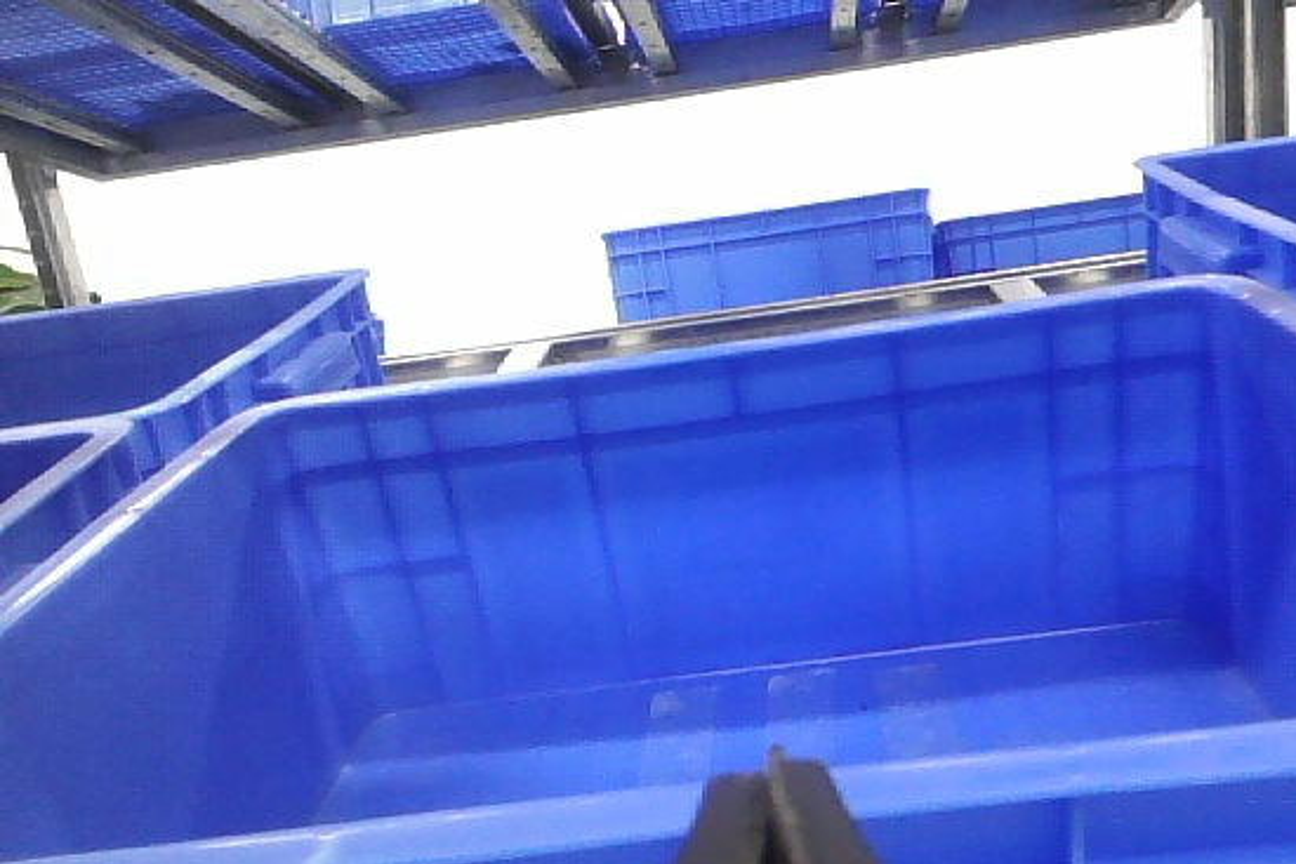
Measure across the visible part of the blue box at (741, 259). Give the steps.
True span ≈ 42.6 cm
Edge pixels: (614, 278), (932, 233)
Apparent span = √((932 − 614)² + (278 − 233)²) = 321 px
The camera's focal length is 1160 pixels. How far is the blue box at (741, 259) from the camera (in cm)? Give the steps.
Distance from the camera = focal length × true span ÷ apparent span = 1160 × 42.6 ÷ 321 = 153.9 cm
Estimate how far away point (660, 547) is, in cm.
52.9
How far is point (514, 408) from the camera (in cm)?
50.3
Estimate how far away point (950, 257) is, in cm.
189.6
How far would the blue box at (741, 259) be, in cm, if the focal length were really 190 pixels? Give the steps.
Distance from the camera = focal length × true span ÷ apparent span = 190 × 42.6 ÷ 321 = 25.2 cm
